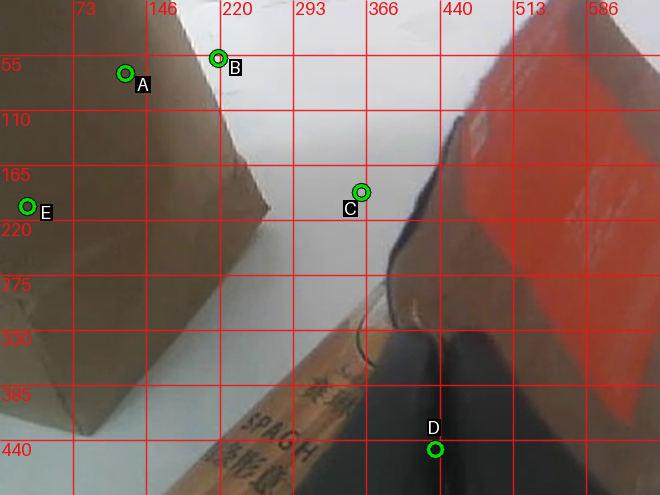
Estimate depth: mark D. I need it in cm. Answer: 9.2
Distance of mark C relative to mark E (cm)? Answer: 18.2
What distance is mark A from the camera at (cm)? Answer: 37.0
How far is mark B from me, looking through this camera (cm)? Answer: 66.5
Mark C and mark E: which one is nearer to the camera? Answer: mark E
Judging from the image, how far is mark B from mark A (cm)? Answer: 30.2
